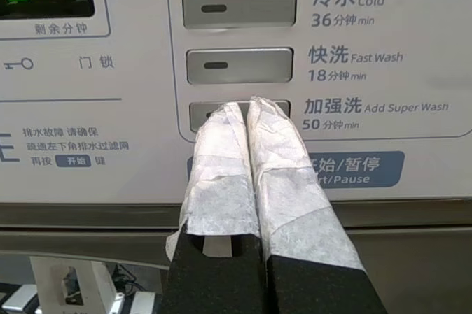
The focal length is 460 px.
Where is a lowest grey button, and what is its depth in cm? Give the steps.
Location: (260, 6)
Edge pixels: (183, 9), (295, 6)
Size in the image = √((295 − 183)² + (9 − 6)²) = 112 px
Real size ≈ 3.0 cm
Depth = focal length × real size ÷ size in the image = 460 × 3.0 ÷ 112 = 12.3 cm
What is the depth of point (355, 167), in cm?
14.8
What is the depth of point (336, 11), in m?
0.12
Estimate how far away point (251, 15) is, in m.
0.12
